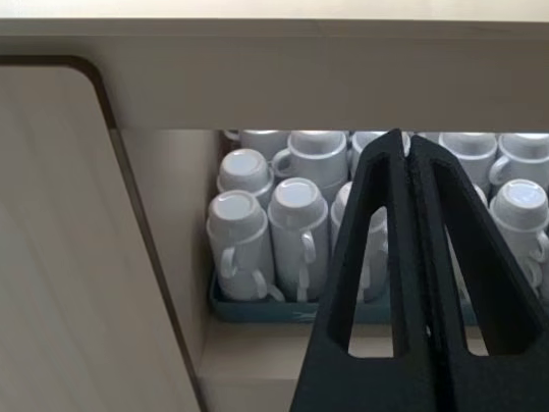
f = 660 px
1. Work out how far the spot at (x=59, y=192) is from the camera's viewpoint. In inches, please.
23.9 in
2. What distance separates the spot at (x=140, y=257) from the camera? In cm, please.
66.1 cm
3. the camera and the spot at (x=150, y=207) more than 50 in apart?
no
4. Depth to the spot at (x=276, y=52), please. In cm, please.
49.1 cm
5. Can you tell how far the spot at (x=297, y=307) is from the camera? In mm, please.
871 mm
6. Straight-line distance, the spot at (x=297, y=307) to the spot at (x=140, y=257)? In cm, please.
27.6 cm
